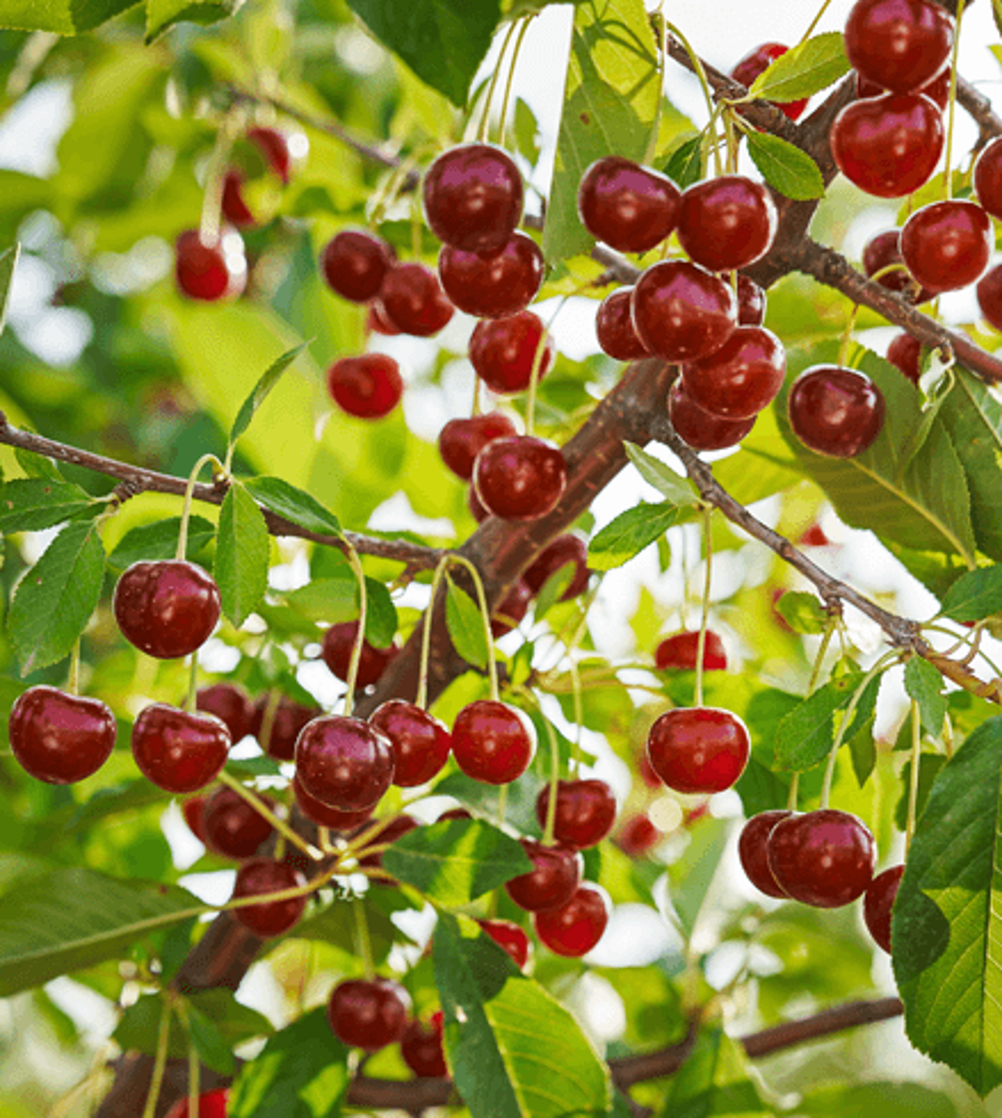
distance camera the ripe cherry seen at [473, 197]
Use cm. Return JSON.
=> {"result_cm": 31.8}
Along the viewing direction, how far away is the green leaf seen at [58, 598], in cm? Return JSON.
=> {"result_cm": 32.1}
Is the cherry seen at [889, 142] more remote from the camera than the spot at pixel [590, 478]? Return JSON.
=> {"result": false}
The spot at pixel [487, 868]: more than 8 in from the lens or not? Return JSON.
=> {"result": true}
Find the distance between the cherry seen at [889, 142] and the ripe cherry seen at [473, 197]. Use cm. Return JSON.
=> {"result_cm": 7.6}
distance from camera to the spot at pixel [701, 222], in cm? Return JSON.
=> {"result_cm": 31.0}
